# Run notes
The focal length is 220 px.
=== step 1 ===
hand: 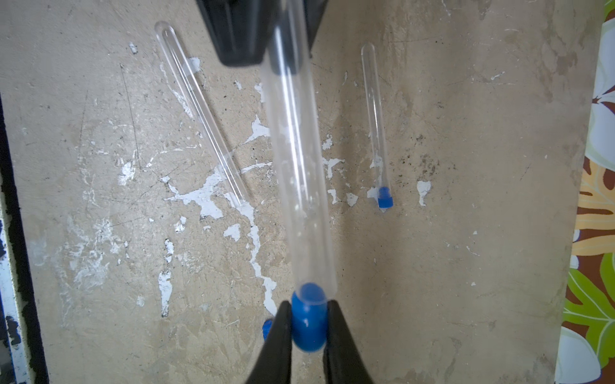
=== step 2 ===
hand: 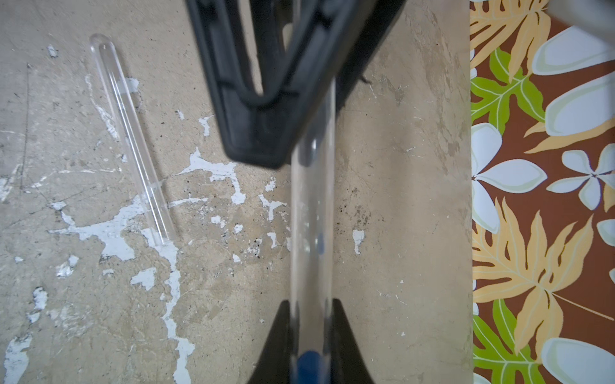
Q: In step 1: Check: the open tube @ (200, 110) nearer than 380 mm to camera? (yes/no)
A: Yes
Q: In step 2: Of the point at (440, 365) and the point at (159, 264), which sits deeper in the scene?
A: point at (440, 365)
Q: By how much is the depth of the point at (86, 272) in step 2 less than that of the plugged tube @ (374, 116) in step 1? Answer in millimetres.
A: 84
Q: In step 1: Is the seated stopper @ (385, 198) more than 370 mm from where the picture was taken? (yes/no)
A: No
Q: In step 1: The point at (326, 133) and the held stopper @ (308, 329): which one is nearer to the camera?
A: held stopper @ (308, 329)
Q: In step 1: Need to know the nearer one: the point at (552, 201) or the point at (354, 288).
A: point at (354, 288)
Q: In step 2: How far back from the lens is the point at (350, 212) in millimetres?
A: 279
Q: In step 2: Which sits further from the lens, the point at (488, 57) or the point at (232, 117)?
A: point at (488, 57)
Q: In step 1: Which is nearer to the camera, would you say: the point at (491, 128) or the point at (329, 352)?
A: point at (329, 352)
